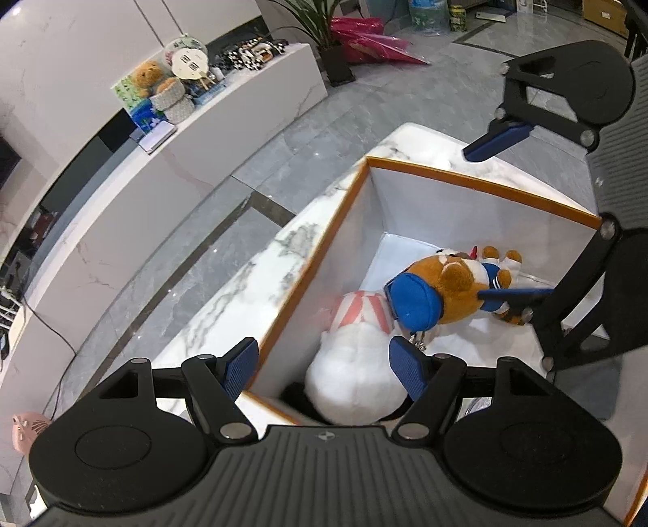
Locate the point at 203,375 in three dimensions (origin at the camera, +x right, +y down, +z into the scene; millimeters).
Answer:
(-37, 32, 85)

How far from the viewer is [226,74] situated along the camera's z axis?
0.997 metres

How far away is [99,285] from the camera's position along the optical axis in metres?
0.969

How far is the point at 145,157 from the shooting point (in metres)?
0.889

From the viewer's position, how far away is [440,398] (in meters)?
0.073

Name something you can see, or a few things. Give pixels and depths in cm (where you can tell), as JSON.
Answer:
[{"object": "white marble-veined table", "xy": [259, 280], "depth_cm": 32.9}, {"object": "container", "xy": [478, 185]}]

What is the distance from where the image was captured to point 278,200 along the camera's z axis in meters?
1.002

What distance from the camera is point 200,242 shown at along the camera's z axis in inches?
40.77

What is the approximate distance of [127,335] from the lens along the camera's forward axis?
0.948 m

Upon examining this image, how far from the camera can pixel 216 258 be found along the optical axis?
974 millimetres

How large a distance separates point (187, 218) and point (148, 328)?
46.5 centimetres

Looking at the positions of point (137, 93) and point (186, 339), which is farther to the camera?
point (137, 93)

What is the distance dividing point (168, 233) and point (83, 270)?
391 mm

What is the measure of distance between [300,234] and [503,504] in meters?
0.325

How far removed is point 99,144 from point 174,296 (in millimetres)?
772

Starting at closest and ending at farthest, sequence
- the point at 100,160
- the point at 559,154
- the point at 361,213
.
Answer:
the point at 361,213
the point at 559,154
the point at 100,160

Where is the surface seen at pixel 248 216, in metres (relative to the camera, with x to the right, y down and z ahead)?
(-0.265, -0.202, 1.016)

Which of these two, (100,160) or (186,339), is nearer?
(186,339)
